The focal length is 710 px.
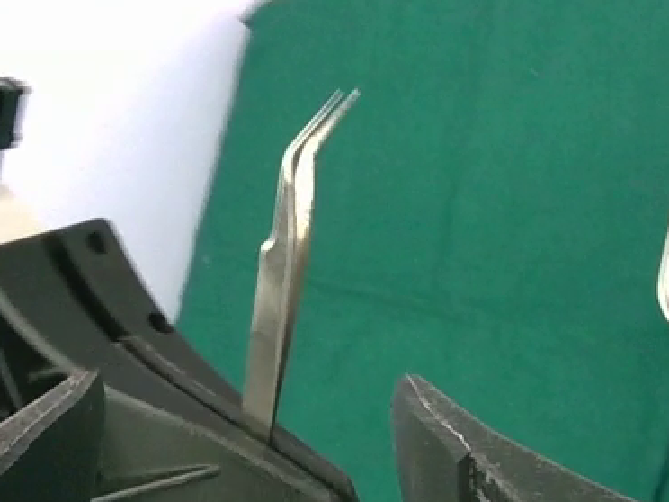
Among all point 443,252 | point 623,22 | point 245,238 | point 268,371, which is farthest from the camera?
point 245,238

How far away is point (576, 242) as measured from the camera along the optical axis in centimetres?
43.8

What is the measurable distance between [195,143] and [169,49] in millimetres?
110

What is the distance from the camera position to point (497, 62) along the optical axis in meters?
0.521

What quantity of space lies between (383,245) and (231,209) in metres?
0.251

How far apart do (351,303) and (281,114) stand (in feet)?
0.799

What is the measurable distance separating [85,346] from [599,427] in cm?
31.1

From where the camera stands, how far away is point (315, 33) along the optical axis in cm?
71.3

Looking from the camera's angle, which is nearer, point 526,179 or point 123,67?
point 526,179

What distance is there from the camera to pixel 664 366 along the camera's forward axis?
38.1cm

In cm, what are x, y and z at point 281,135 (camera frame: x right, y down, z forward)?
(-5.5, -11.5, 71.6)

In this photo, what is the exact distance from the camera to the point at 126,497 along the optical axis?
0.616ft

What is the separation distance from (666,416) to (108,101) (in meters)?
0.642

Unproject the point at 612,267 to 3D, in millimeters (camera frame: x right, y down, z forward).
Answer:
(158, 10, 416)

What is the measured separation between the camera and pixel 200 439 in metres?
0.174

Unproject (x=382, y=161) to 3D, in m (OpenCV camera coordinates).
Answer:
(0.038, -0.073, 0.590)

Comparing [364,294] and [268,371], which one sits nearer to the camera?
[268,371]

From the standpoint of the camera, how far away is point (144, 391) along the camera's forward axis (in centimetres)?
18.0

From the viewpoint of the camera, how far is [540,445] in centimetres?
42.2

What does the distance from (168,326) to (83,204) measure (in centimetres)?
61.3

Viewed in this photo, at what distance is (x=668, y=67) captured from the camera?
1.386ft

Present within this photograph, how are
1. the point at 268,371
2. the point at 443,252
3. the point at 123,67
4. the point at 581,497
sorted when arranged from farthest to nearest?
the point at 123,67
the point at 443,252
the point at 268,371
the point at 581,497

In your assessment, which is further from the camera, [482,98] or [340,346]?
[340,346]
